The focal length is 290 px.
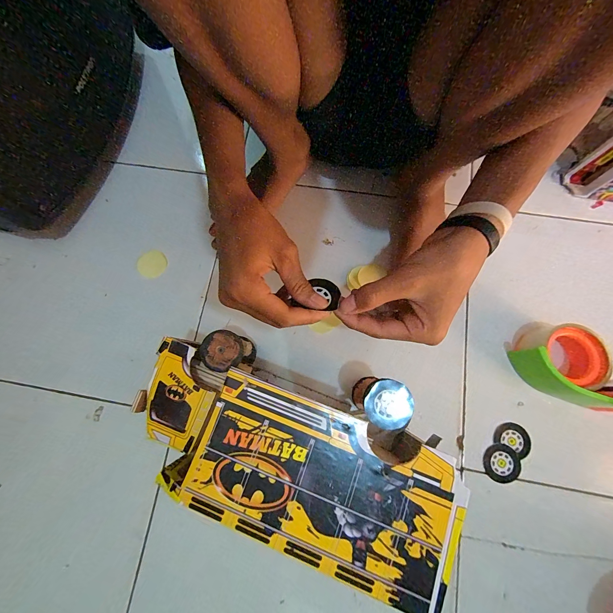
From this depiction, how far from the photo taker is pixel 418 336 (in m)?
0.25

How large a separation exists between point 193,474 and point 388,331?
230 mm

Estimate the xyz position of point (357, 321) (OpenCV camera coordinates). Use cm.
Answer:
(4.6, 1.4, 26.2)

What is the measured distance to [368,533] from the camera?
0.26 m

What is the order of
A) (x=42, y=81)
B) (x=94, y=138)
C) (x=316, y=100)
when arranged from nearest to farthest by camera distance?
(x=316, y=100) → (x=42, y=81) → (x=94, y=138)

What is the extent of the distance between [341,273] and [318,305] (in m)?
0.22

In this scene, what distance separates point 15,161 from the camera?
1.167 feet

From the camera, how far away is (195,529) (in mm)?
373

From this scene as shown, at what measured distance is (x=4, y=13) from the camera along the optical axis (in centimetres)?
29.5

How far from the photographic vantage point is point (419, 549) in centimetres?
25.5

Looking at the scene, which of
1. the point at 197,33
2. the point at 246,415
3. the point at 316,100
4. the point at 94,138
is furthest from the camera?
the point at 94,138

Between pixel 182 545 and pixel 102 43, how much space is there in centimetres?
74.4

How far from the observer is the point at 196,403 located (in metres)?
0.30

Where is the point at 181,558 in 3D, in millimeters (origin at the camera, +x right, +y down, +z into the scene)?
(-161, 325, 362)

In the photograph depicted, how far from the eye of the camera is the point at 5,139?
331 mm

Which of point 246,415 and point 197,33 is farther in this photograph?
point 246,415

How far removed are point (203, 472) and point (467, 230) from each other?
0.32 meters

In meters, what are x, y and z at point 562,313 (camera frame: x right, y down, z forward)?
(0.392, 0.010, 0.452)

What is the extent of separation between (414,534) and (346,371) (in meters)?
0.20

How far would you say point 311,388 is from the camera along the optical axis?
412 mm

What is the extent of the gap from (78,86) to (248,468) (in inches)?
22.40

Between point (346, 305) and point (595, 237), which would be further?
point (595, 237)

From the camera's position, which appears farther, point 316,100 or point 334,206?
point 334,206
